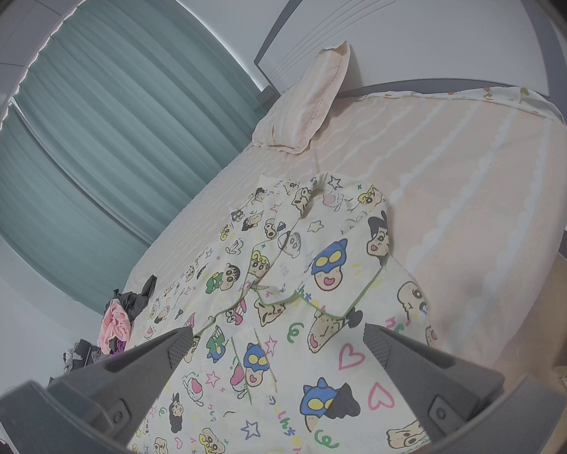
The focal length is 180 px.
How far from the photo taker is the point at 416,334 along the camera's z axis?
0.105m

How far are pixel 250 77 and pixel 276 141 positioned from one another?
118.5 centimetres

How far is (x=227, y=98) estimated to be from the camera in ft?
4.362

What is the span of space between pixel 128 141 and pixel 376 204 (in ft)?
5.984

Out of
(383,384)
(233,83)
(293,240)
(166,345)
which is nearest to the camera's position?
(166,345)

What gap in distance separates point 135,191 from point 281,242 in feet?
5.613

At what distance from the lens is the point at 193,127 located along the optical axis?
51.47 inches

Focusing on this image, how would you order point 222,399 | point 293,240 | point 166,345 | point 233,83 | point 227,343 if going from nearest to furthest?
point 166,345 < point 222,399 < point 227,343 < point 293,240 < point 233,83

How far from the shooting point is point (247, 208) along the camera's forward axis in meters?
0.444

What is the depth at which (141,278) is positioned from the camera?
0.843 metres

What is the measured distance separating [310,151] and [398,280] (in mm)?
419

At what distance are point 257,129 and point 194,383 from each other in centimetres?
106.6

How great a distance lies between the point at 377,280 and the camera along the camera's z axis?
15.5 centimetres

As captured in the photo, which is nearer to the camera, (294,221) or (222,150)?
(294,221)

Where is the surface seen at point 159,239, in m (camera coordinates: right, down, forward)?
(-0.967, 0.083, 1.208)

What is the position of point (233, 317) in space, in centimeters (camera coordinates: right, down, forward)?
(-7.3, 13.3, 24.0)

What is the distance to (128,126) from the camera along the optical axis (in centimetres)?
106.9

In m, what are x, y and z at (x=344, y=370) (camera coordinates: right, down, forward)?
(0.052, 0.116, 0.116)

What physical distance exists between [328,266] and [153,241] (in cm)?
190.9

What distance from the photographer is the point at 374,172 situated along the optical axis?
27.6 centimetres

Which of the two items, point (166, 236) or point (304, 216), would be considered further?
point (166, 236)

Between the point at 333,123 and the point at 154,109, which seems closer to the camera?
the point at 333,123

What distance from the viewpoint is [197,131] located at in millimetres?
1334
